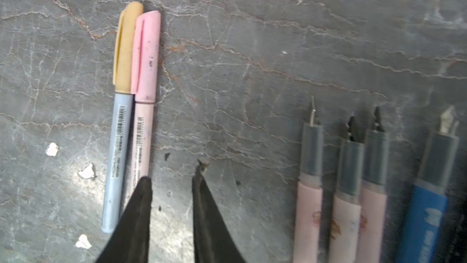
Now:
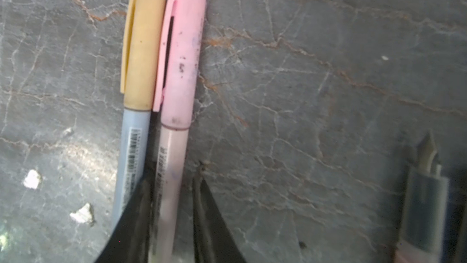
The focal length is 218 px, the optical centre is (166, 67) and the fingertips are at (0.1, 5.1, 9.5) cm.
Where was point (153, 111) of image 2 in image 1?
[133, 93]
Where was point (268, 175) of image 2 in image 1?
[212, 135]
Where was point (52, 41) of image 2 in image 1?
[67, 53]
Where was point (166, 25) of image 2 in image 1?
[138, 36]
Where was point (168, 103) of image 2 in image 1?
[142, 86]
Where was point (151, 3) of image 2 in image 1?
[132, 25]
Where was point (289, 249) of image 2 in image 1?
[229, 186]
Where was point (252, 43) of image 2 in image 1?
[199, 47]
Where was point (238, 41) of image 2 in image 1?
[189, 47]
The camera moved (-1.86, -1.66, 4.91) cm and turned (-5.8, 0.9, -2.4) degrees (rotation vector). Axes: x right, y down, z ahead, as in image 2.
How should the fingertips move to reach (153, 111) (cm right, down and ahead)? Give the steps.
Match in image 1: (133, 93)
Lens distortion: small
Without the rotation = (133, 93) rotated by (5.8, -0.9, 2.4) degrees = (129, 69)
Parallax in y = 69 − 111 = -42 px
Pixels from centre = 69 − 67 = 2 px
Depth = (focal length × move down − pixels from centre × move ahead) ÷ parallax = (218 × (-1.66) − 2 × 4.91) ÷ (-42) = (-361.88 − 9.82) ÷ (-42) = -371.7 ÷ (-42) = 8.8 cm
Right of the camera = (x − centre x) × depth ÷ focal length = (153 − 166) × 8.8 ÷ 218 = -0.5 cm
Down from the camera = (y − centre y) × depth ÷ focal length = (111 − 67) × 8.8 ÷ 218 = 1.8 cm
From the fingertips = (right, down, depth) − fingertips = (-0.5, 1.8, 8.8) − (0.1, 5.1, 9.5) = (-0.6, -3.3, -0.7) cm
Between the fingers? no
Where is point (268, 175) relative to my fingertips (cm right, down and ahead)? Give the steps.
Match in image 1: (212, 135)
Lens distortion: small
Without the rotation = (212, 135) rotated by (5.8, -0.9, 2.4) degrees = (205, 113)
Parallax in x = 205 − 268 = -63 px
Pixels from centre = 205 − 166 = 39 px
Depth = (focal length × move right − pixels from centre × move ahead) ÷ parallax = (218 × (-1.86) − 39 × 4.91) ÷ (-63) = (-405.48 − 191.49) ÷ (-63) = -596.97 ÷ (-63) = 9.5 cm
Right of the camera ≈ 4.4 cm
Down from the camera ≈ 4.4 cm
From the fingertips = (right, down, depth) − fingertips = (4.4, 4.4, 9.5) − (0.1, 5.1, 9.5) = (4.3, -0.7, 0.0) cm
Between the fingers? maybe
